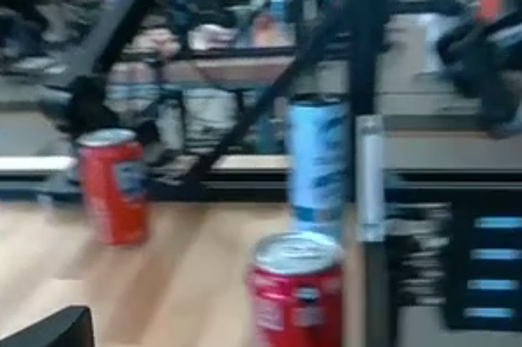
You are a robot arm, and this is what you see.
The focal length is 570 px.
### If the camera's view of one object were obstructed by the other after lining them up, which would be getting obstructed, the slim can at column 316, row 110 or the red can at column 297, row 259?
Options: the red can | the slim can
the slim can

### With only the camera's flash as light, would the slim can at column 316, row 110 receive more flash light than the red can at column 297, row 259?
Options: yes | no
no

